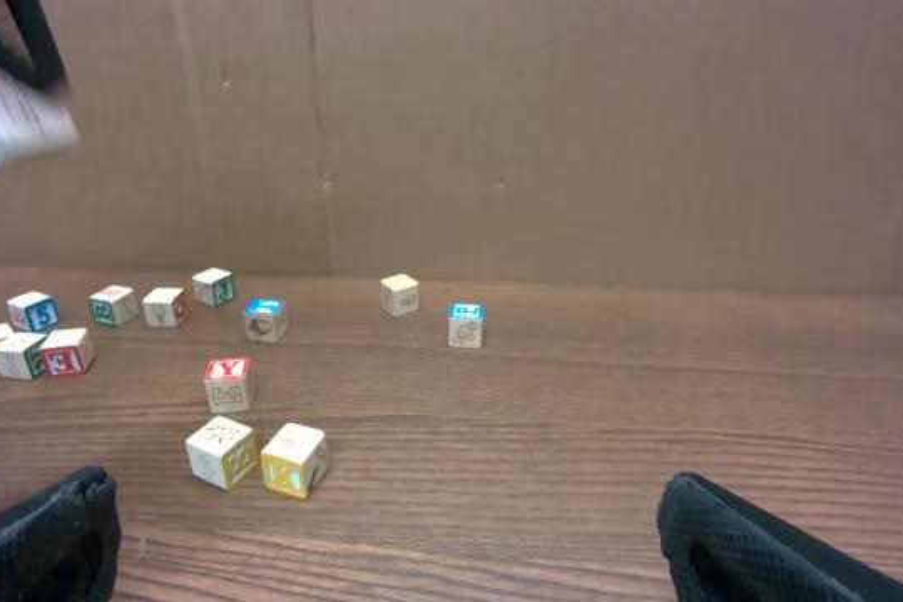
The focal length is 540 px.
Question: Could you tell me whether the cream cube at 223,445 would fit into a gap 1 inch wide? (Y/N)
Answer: N

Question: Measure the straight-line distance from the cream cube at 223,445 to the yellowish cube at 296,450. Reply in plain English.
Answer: They're about 1.9 inches apart.

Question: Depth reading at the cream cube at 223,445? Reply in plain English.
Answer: It's 13.2 inches away.

